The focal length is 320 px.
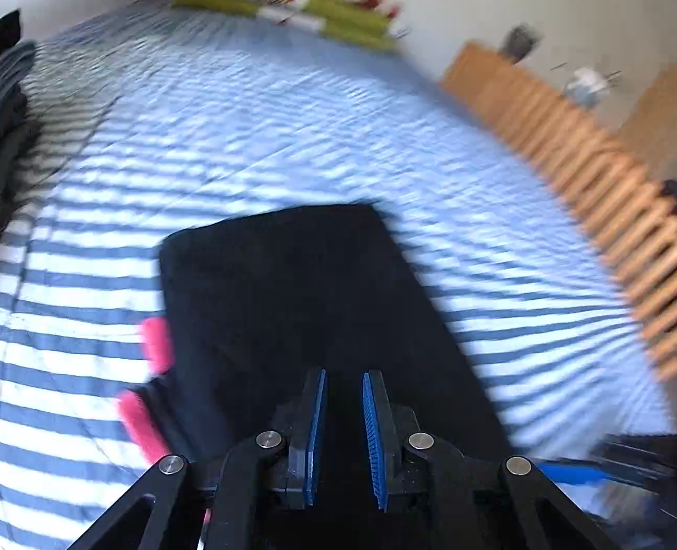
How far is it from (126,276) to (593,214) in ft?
3.315

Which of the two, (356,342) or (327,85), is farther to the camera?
(327,85)

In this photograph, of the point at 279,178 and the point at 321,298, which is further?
the point at 279,178

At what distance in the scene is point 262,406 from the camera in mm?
132

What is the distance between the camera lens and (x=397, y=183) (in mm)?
354

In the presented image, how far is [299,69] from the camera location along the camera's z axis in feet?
1.769

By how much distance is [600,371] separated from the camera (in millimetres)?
312

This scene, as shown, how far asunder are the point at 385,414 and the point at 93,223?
0.213 m

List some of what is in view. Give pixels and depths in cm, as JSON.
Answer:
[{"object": "pink-red strip", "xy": [155, 344], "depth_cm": 14.5}]

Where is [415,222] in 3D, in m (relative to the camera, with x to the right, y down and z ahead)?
(0.077, -0.053, 0.314)

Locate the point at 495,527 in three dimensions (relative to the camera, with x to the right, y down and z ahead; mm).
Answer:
(36, 58, 50)

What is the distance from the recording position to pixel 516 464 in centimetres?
5.9

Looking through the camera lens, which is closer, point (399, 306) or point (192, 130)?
point (399, 306)

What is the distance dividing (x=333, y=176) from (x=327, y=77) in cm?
40.0

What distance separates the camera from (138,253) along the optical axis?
17.3 centimetres

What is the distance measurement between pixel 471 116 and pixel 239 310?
1.202m

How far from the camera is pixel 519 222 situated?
0.465 m

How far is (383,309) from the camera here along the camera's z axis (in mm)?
200
